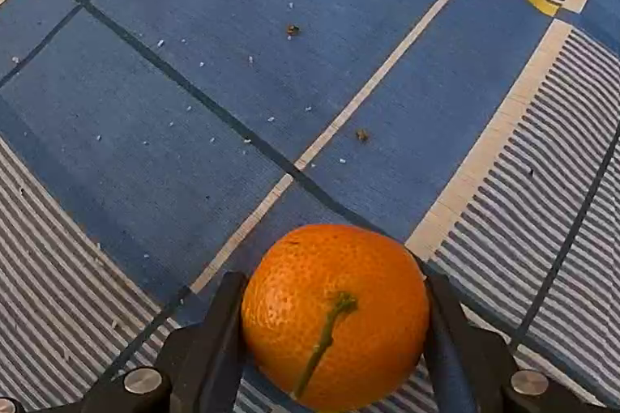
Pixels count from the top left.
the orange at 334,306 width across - 3.9 cm
